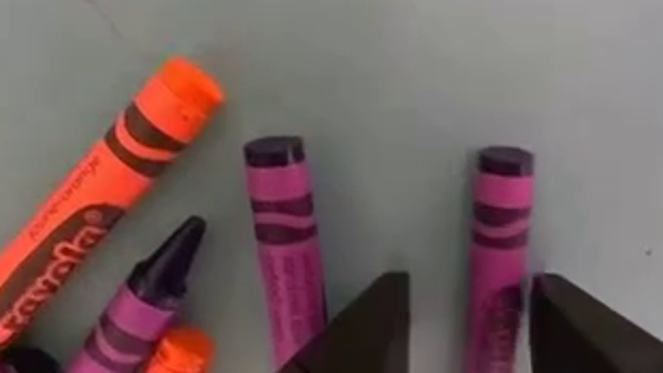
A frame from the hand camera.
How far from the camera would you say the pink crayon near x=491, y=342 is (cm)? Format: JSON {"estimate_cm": 10.7}
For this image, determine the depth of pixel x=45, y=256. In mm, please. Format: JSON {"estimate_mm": 95}
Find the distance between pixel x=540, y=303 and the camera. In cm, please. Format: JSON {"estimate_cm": 9.7}
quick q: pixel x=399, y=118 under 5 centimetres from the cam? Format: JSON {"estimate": false}
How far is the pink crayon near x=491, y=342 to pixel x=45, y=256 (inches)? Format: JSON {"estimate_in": 2.6}
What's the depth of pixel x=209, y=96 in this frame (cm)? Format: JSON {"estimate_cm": 9.3}
